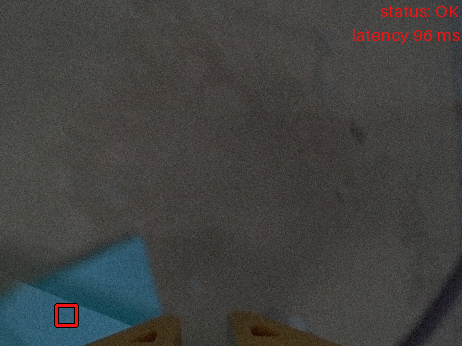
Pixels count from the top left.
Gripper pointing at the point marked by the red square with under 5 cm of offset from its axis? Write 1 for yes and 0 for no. 0
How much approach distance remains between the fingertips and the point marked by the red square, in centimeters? 8 cm
